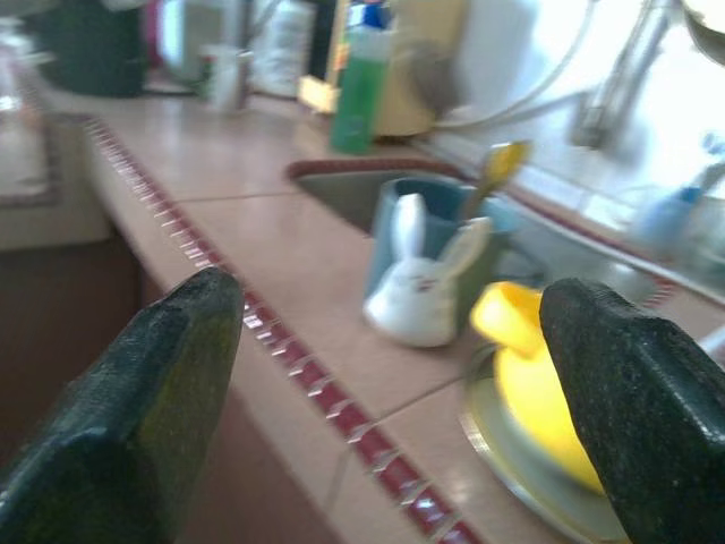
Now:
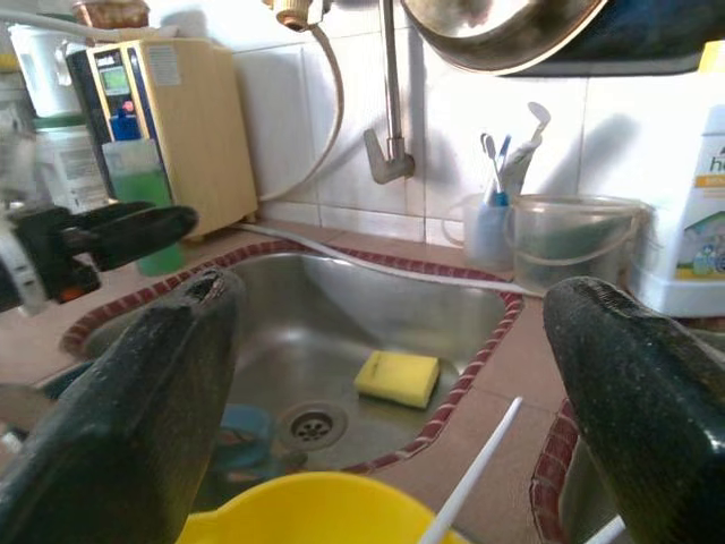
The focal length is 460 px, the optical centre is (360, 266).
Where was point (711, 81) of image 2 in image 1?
out of view
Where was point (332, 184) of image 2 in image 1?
[511, 132]
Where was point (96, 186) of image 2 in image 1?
[294, 61]
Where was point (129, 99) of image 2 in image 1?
out of view
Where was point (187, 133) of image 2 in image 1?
[411, 40]
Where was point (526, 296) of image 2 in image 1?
[680, 286]
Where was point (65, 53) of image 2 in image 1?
out of view
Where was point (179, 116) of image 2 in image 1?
[412, 22]
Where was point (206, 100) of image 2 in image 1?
[435, 16]
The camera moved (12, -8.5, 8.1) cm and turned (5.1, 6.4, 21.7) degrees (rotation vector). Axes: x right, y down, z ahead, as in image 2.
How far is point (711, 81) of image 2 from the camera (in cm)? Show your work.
Match in image 1: out of view, so can't triangulate
Estimated depth: about 35.2 cm
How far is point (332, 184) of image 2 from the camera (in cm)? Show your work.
Match in image 1: (511, 132)
Lens distortion: small
Corrected for the turn = (511, 132) rotated by (-5.1, -6.4, -21.7) degrees = (405, 143)
Shift in x = 405 - 332 = 73 px
Pixels from centre = 405 - 360 = 45 px
Depth = (focal length * move right - pixels from centre * move ahead) / shift = (460 * 12 - 45 * 8.1) / 73 = (5520 - 364.5) / 73 = 5155.5 / 73 = 70.6 cm
